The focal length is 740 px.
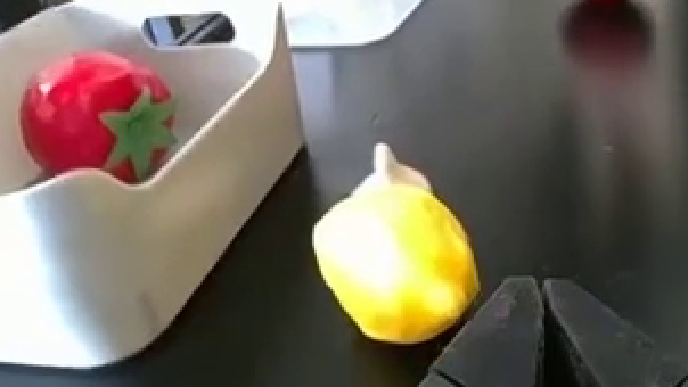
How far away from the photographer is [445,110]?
40.1 cm

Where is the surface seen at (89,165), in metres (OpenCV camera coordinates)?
(-0.116, -0.013, 0.370)

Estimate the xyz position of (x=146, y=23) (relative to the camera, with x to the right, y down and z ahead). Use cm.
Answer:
(-10.6, -9.4, 43.0)

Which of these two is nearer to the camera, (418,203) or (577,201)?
(418,203)

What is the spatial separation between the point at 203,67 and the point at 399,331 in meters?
0.227

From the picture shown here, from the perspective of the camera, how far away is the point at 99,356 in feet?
0.949

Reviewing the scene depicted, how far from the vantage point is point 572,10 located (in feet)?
1.573

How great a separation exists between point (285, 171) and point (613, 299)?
188 millimetres

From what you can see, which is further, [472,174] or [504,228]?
[472,174]

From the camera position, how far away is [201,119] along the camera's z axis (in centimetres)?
43.1

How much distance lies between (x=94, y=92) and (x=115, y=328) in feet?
0.414

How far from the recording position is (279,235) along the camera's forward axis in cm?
33.8

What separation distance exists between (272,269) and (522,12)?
28.0 centimetres

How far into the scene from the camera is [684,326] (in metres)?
0.233

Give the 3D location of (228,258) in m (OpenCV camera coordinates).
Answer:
(-0.048, 0.028, 0.333)

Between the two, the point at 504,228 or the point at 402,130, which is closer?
the point at 504,228

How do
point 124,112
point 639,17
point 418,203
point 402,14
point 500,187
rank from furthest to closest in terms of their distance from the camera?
point 402,14
point 639,17
point 124,112
point 500,187
point 418,203

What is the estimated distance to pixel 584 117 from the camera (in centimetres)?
36.1

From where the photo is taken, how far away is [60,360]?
0.295 metres

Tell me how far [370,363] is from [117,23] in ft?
0.857

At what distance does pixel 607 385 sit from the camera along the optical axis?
6.8 cm

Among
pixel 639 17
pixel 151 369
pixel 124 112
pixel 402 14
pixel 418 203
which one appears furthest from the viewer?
pixel 402 14

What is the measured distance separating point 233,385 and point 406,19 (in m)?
0.335
